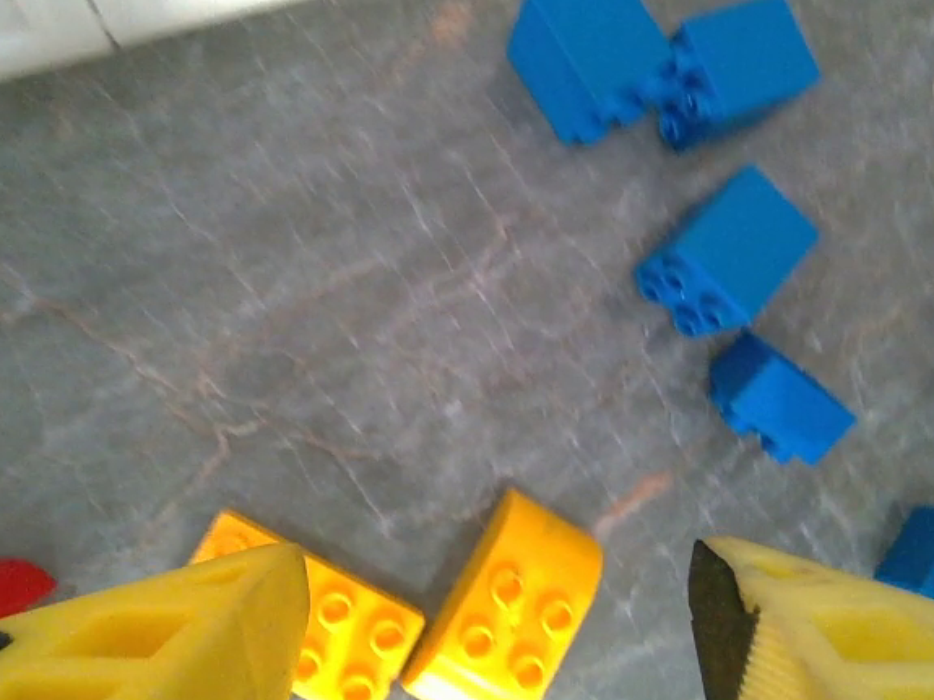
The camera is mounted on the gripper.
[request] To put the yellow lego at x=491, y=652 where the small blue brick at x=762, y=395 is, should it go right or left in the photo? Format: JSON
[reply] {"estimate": "right"}
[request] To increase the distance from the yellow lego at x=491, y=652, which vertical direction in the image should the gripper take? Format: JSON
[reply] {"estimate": "up"}
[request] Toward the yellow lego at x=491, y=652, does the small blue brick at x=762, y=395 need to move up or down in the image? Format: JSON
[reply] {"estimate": "down"}
